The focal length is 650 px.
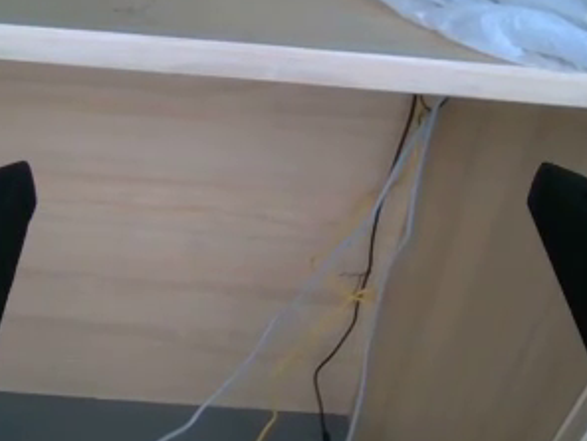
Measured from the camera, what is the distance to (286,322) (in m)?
1.018

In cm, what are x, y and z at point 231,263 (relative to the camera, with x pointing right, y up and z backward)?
(-9.2, -6.2, -94.4)

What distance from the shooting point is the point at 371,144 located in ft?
2.686

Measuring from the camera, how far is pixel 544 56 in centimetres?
30.7

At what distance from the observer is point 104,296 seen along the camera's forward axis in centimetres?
98.5

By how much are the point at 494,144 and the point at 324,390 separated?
2.053 feet

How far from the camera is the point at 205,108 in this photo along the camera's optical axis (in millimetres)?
779

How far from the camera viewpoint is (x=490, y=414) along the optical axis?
621 millimetres

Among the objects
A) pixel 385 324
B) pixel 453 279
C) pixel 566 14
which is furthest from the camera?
pixel 385 324

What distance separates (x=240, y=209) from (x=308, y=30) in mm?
583

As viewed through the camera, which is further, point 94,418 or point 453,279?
point 94,418

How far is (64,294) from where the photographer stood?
3.217 feet

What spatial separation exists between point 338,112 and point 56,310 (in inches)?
21.77

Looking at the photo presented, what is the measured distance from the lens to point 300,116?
2.594ft

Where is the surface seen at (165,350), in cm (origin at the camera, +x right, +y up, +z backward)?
(-21.4, -21.7, -107.0)

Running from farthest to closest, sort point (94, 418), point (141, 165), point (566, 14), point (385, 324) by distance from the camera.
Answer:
point (94, 418) → point (385, 324) → point (141, 165) → point (566, 14)

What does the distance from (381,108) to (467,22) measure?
0.491 metres

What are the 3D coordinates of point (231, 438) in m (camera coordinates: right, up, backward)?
(-0.108, -0.369, -1.101)

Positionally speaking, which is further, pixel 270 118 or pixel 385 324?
pixel 385 324

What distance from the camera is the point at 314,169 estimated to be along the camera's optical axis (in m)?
0.843

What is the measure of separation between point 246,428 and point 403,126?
60.4 cm

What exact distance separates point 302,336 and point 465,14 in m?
0.790
